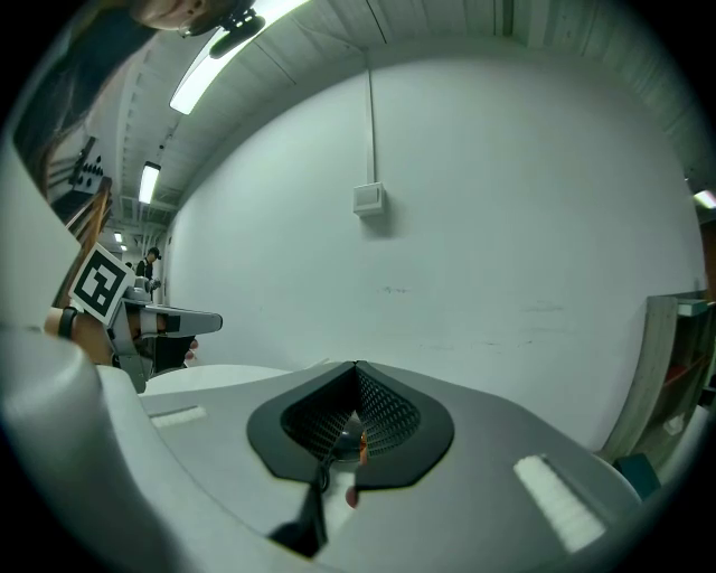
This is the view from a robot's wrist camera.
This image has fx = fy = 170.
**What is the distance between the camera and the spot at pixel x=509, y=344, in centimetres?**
Somewhere near 32.5 centimetres.

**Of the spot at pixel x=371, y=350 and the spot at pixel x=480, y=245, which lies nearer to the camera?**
The spot at pixel x=480, y=245 is nearer the lens.

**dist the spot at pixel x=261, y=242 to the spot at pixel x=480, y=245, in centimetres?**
Estimated: 82.1 centimetres.

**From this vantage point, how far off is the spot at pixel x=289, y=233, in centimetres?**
About 62.0 centimetres from the camera.

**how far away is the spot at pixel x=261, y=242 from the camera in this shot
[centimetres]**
Maybe 69.5 centimetres.

